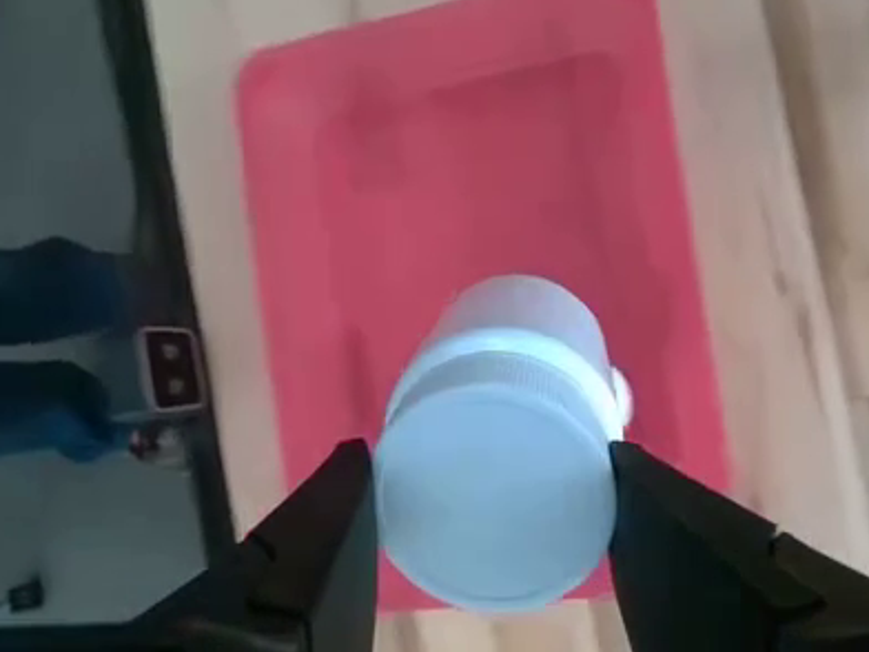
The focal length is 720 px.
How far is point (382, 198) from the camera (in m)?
0.38
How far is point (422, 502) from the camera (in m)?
0.10
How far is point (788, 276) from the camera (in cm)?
33.3
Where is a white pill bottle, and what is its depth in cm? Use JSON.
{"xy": [499, 469], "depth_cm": 9.7}
